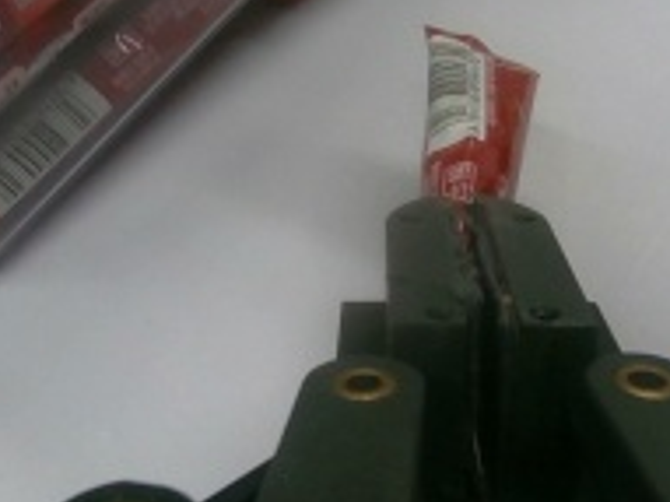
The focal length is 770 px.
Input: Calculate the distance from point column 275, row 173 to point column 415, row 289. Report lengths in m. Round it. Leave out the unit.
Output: 0.11
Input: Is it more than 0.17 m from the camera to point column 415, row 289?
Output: no
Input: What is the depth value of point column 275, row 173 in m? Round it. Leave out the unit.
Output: 0.19
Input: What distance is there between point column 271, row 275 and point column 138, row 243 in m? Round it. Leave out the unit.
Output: 0.03
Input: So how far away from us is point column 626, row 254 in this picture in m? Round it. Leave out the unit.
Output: 0.17
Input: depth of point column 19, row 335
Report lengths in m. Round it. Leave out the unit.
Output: 0.16
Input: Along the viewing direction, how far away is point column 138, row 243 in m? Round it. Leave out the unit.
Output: 0.17
